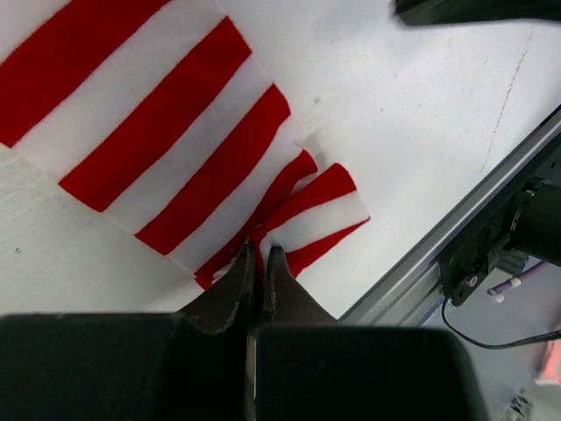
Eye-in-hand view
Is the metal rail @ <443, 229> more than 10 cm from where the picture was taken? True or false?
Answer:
True
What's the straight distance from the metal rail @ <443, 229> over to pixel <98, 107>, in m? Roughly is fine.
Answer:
Roughly 0.25 m
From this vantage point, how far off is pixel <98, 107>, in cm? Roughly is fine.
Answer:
Roughly 11 cm
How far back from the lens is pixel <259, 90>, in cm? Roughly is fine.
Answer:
Roughly 14 cm
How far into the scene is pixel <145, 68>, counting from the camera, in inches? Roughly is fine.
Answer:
Roughly 5 in
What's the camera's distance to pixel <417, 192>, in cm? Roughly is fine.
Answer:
Roughly 23 cm
